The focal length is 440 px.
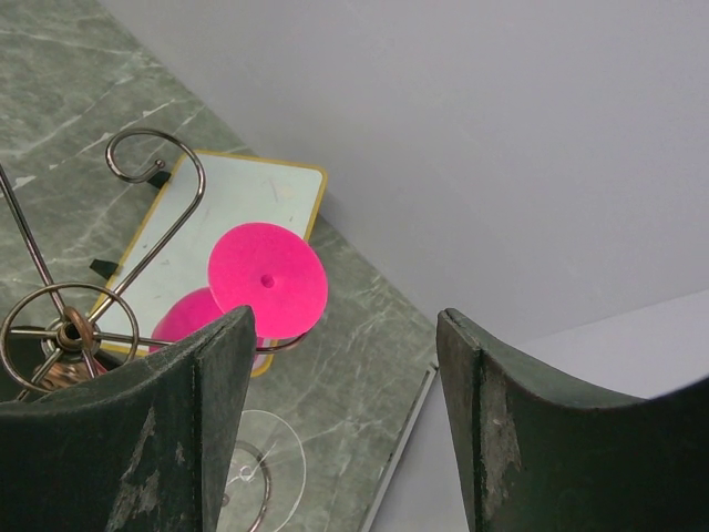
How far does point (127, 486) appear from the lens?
0.235 feet

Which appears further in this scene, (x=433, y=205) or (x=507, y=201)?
(x=433, y=205)

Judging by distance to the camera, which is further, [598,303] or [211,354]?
[598,303]

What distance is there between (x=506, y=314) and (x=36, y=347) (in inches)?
24.00

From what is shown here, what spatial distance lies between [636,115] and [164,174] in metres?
0.557

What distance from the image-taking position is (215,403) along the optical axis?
0.112m

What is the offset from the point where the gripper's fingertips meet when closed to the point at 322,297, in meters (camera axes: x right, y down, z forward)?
(-0.022, 0.005, 0.128)

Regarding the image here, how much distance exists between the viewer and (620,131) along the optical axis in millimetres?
450

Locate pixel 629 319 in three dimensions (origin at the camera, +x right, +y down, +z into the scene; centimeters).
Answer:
(34.4, 7.3, 55.6)

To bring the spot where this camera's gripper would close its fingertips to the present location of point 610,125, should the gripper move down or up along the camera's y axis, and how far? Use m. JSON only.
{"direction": "up", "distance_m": 0.160}

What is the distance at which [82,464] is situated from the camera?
0.061 meters

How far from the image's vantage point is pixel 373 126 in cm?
58.9

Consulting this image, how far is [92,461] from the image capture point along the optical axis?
0.063 m

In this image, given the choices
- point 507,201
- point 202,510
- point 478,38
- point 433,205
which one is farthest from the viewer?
point 433,205

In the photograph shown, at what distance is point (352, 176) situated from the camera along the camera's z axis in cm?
66.2

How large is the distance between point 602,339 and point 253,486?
0.479 metres

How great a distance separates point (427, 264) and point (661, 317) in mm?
323

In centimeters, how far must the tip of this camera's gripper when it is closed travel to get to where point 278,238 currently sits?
13.9

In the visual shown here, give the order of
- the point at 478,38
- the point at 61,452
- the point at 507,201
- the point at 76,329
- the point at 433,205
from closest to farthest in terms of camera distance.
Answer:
the point at 61,452 < the point at 76,329 < the point at 478,38 < the point at 507,201 < the point at 433,205

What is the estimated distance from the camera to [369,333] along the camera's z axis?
710 mm

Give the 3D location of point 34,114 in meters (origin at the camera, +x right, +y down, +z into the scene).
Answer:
(-0.415, -0.187, 0.545)

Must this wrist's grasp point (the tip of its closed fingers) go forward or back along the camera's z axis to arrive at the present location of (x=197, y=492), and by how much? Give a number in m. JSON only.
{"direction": "back", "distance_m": 0.050}

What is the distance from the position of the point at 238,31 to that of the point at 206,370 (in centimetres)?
60.3

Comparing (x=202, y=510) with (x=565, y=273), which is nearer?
(x=202, y=510)

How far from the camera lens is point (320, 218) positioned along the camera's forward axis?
0.743 meters

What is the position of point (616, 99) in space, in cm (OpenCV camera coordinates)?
(25.6, -16.5, 43.4)

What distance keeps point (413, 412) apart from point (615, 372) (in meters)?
0.313
